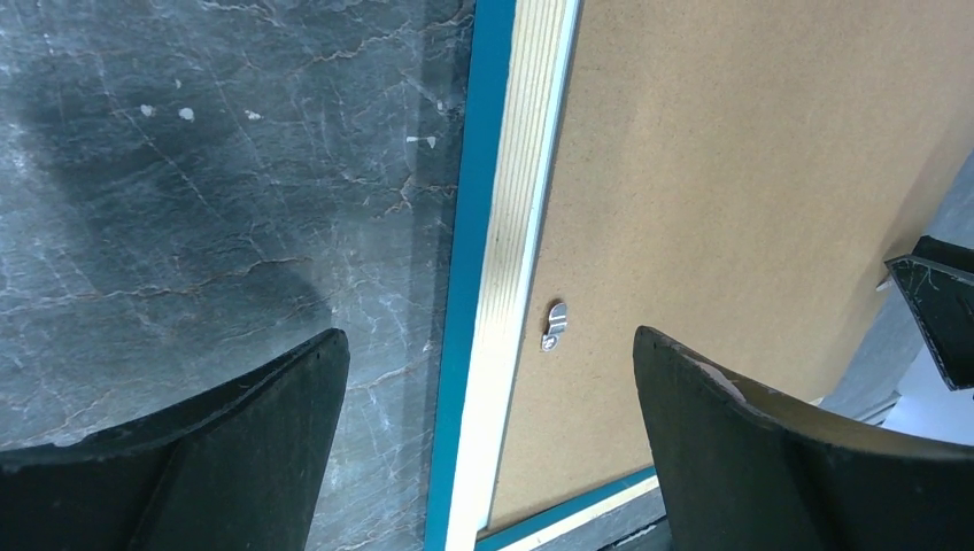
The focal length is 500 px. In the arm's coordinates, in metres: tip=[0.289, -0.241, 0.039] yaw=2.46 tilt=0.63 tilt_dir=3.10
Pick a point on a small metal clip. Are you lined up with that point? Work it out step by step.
Small metal clip: pixel (559, 310)
Spot straight below the gripper: (447, 297)
Offset right in the picture ≈ 0.044 m
Offset up in the picture ≈ -0.017 m
Picture right, in the arm's axes = (cos(yaw), sin(yaw)) = (cos(2.46), sin(2.46)) = (-0.777, 0.630)
Picture up, in the arm's axes = (-sin(yaw), cos(yaw)) = (-0.630, -0.777)
Move = offset right × picture right + offset up × picture up = 0.044 × (-0.777, 0.630) + (-0.017) × (-0.630, -0.777) = (-0.023, 0.041) m
New position = tip + move = (0.289, -0.241) + (-0.023, 0.041) = (0.266, -0.200) m
Length of the move = √((-0.023)² + 0.041²) = 0.047 m
Lined up (within 0.02 m)? 0.047 ≥ 0.02, so no
